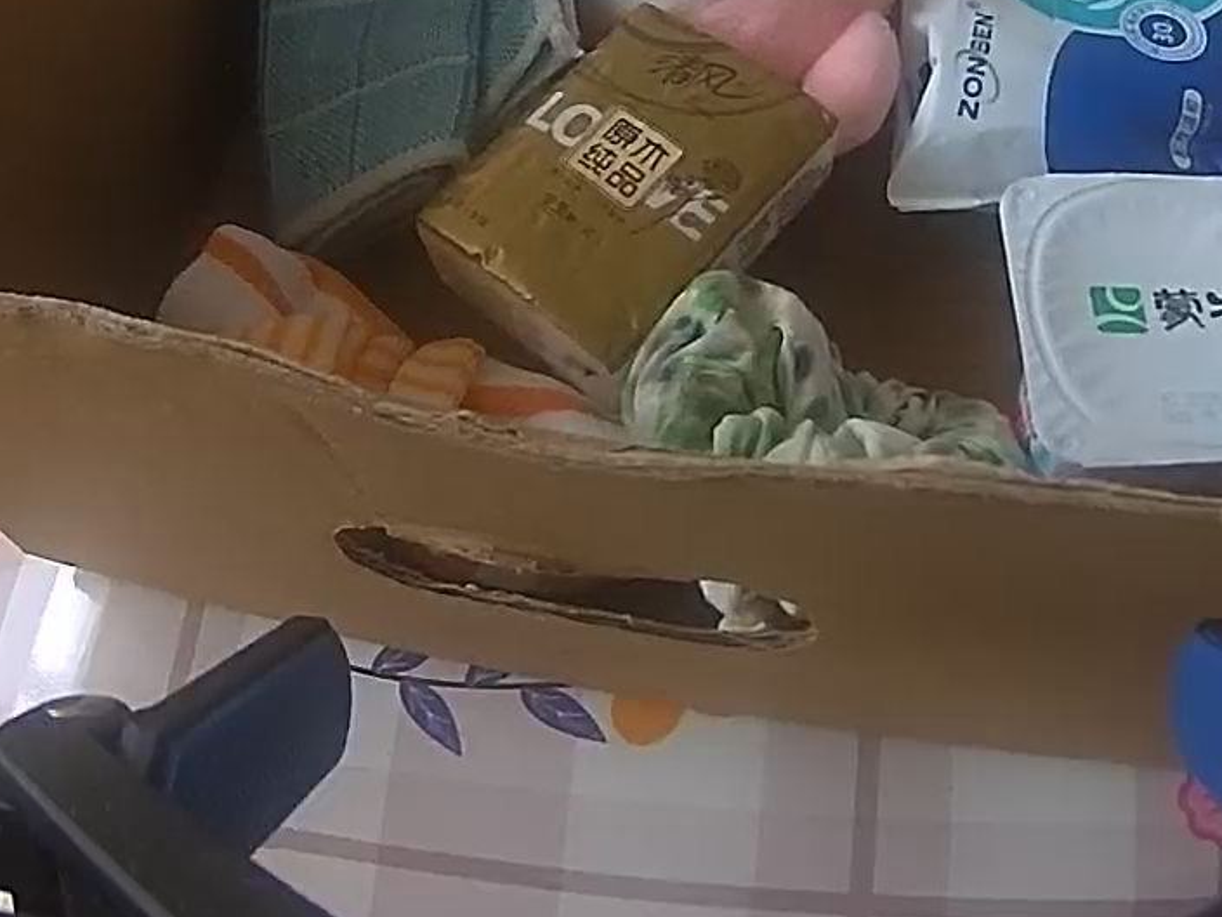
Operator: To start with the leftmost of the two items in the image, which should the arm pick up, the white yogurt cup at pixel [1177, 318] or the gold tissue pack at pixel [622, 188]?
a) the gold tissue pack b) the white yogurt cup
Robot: a
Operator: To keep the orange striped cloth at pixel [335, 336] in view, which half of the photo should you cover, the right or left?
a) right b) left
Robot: a
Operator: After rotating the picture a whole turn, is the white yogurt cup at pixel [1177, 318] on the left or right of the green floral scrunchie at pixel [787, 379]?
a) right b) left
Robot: a
